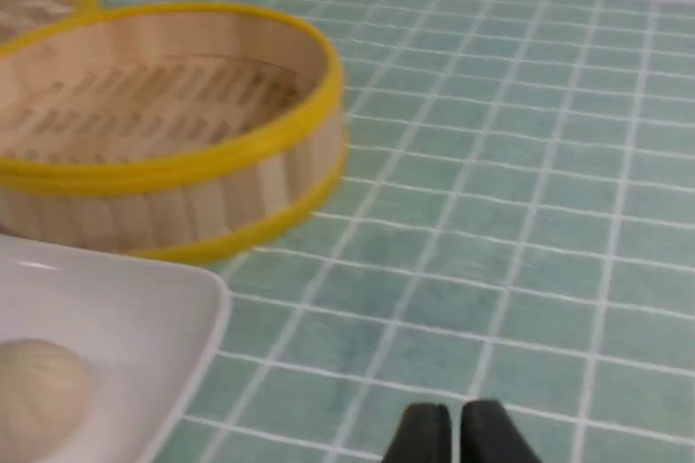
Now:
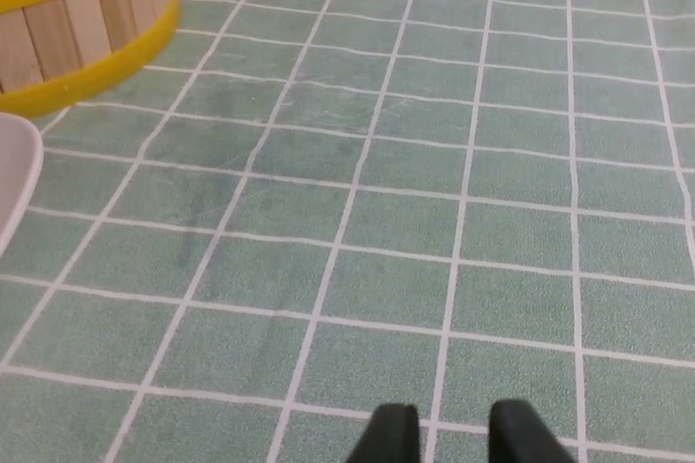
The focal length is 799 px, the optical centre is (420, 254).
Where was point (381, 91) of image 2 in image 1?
[521, 242]
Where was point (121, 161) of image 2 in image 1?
[288, 306]
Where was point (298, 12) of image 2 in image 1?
[449, 160]
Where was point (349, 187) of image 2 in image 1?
[486, 340]
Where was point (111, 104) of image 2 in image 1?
[282, 250]
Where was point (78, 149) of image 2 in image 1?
[252, 293]
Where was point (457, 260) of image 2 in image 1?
[584, 420]
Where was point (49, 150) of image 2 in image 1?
[230, 297]
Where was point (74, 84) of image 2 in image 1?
[254, 234]
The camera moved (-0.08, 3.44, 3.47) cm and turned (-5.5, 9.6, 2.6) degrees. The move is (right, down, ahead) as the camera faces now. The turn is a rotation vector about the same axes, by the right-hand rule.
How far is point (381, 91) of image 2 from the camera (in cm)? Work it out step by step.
Same point in image 1: (521, 242)
Lens distortion: small
Without the rotation = (521, 242) rotated by (5.5, -9.6, -2.6) degrees = (384, 164)
Shift in y = 164 - 91 = 73 px
Pixels from centre = 164 - 254 = -90 px
Depth = (focal length · move down - pixels from centre · move ahead) / shift = (799 · 3.44 - (-90) · 3.47) / 73 = (2748.56 - (-312.3)) / 73 = 3060.86 / 73 = 41.9 cm
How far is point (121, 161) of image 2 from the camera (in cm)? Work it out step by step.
Same point in image 1: (288, 306)
Lens distortion: small
Without the rotation = (288, 306) rotated by (5.5, -9.6, -2.6) degrees = (146, 239)
Shift in y = 239 - 161 = 78 px
Pixels from centre = 239 - 254 = -15 px
Depth = (focal length · move down - pixels from centre · move ahead) / shift = (799 · 3.44 - (-15) · 3.47) / 78 = (2748.56 - (-52.05)) / 78 = 2800.61 / 78 = 35.9 cm
